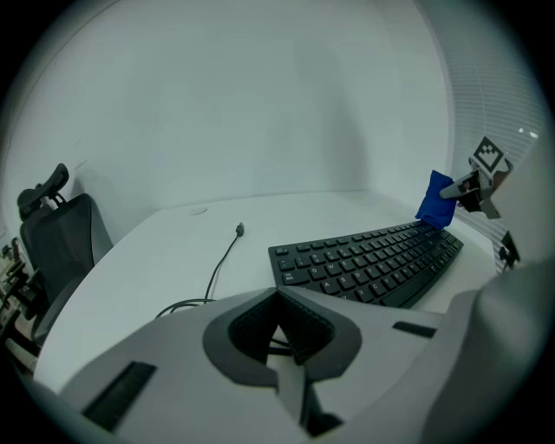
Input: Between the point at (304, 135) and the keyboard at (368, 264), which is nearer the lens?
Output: keyboard at (368, 264)
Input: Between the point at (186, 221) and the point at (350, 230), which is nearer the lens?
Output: point at (350, 230)
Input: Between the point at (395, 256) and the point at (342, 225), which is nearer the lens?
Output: point at (395, 256)
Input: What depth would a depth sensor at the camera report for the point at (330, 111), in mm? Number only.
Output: 356
